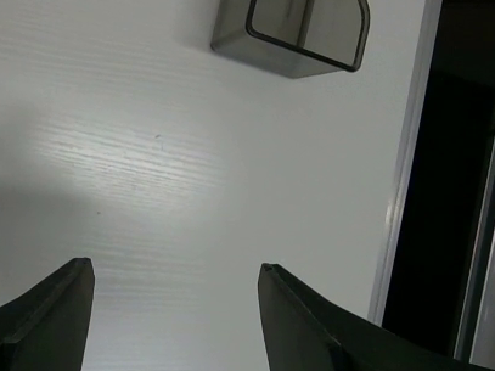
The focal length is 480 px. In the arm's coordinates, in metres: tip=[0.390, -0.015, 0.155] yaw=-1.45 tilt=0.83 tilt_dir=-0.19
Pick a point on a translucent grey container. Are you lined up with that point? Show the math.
Translucent grey container: pixel (294, 7)
Where the gripper would land, going straight down: (91, 217)
Error right in the image ≈ 0.148 m
Error up in the image ≈ 0.147 m
Image right, in the arm's axes = (cos(yaw), sin(yaw)) = (cos(-1.45), sin(-1.45)) = (0.121, -0.993)
Image up, in the arm's axes = (-sin(yaw), cos(yaw)) = (0.993, 0.121)
Move = error right × image right + error up × image up = 0.148 × (0.121, -0.993) + 0.147 × (0.993, 0.121) = (0.164, -0.129) m
New position = tip + move = (0.390, -0.015) + (0.164, -0.129) = (0.554, -0.144) m
Distance to move = √(0.164² + (-0.129)²) = 0.209 m
Lined up (within 0.02 m)? 0.209 ≥ 0.02, so no
